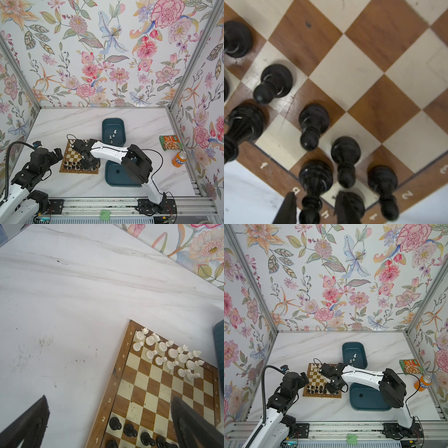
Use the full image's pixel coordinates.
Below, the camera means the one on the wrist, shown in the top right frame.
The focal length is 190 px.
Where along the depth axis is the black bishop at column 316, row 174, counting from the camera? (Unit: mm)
The camera is 105 mm from the black bishop at column 316, row 174.
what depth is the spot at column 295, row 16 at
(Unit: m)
It's roughly 0.080 m from the lens.
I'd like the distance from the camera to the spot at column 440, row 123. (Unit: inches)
I'd say 3.9 in.
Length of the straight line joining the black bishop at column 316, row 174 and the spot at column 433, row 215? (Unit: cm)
My estimate is 9.4 cm.
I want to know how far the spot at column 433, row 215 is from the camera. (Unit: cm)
It's 14.6 cm away.
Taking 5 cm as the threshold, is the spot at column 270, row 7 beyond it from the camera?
yes
